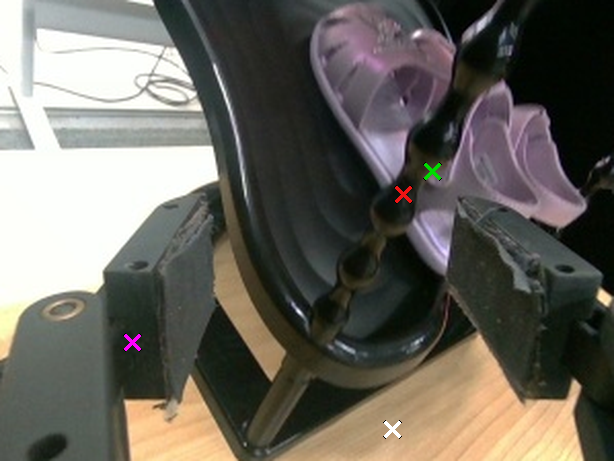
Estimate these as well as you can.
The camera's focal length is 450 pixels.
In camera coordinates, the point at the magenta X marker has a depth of 0.08 m.
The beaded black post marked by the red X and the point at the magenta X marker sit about 0.10 m from each other.
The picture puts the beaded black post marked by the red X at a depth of 0.15 m.
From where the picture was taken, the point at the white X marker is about 0.30 m away.
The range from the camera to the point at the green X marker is 0.14 m.
